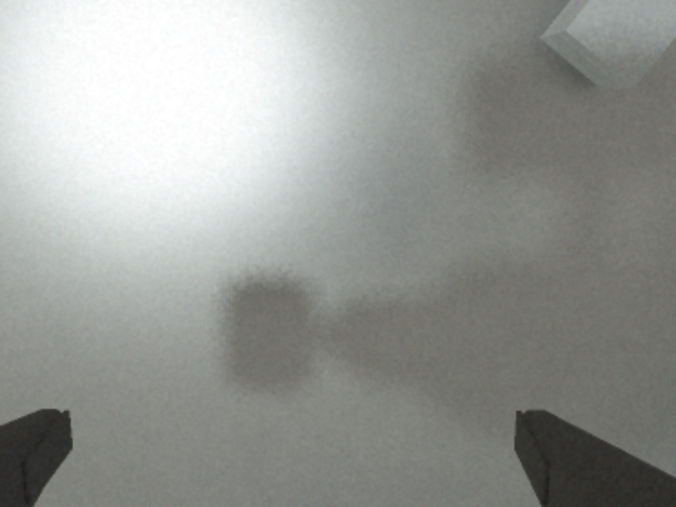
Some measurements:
measured depth of the cube at (618, 24) = 200 mm
the point at (262, 286) depth (from camera) = 245 mm
the point at (224, 113) distance from lens = 232 mm
the point at (300, 451) camera range = 259 mm
